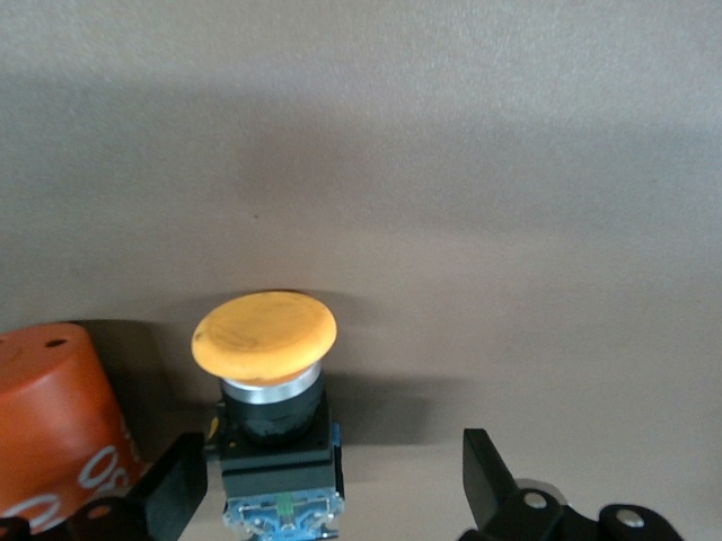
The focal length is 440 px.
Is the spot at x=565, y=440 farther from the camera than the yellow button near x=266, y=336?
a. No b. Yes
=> b
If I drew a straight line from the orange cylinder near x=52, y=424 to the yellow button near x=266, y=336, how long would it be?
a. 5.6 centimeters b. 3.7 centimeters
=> a
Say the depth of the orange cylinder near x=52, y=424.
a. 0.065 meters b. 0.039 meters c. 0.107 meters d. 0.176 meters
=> c
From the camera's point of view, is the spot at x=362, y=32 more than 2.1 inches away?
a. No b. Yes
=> b
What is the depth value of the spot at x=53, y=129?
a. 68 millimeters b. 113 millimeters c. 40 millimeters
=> b
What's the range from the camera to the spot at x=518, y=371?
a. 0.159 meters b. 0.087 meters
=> a
